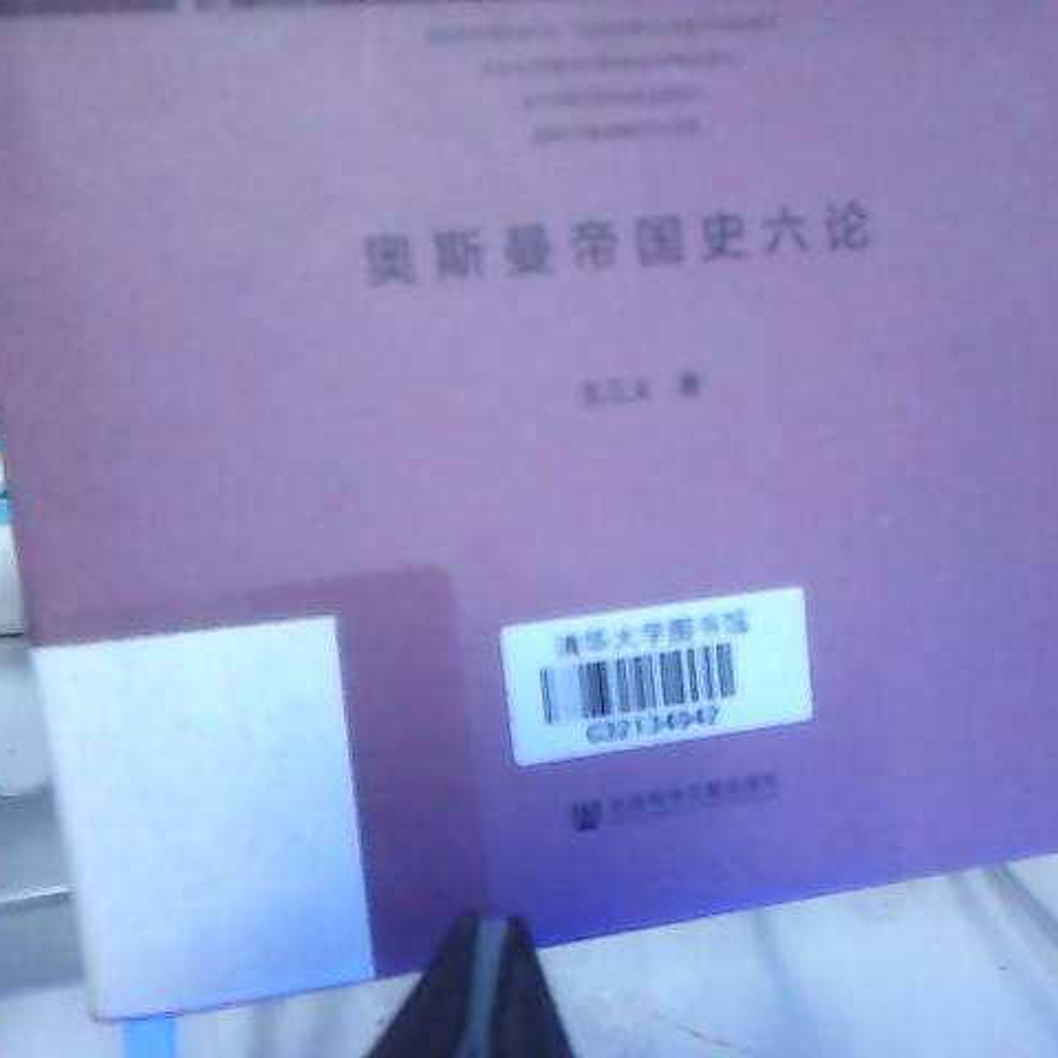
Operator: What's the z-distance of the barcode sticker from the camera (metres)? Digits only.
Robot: 0.125
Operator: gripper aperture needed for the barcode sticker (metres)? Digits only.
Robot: 0.017
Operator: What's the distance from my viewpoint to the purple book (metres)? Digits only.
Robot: 0.123
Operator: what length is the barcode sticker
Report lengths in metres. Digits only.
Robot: 0.038
